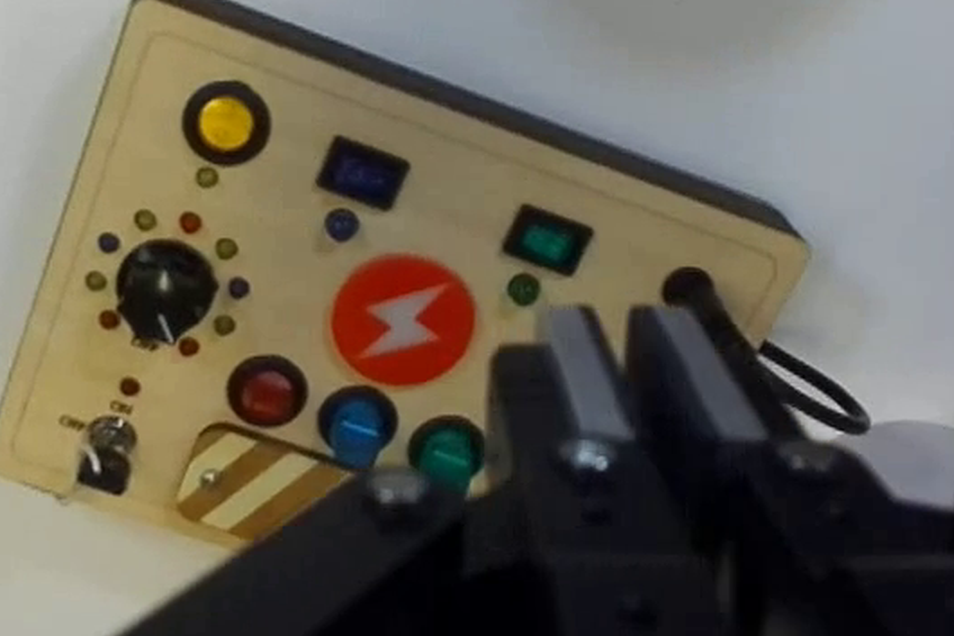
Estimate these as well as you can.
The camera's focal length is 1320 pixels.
width of the red button located at (405, 299) in scene - 0.039 meters
